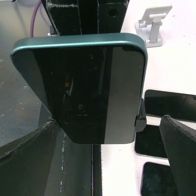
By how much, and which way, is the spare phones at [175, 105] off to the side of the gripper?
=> right: 6.3 in
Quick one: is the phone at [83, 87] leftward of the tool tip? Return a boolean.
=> true
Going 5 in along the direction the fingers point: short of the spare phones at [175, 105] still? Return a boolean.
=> true
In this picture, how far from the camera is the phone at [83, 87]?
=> approximately 4.8 in
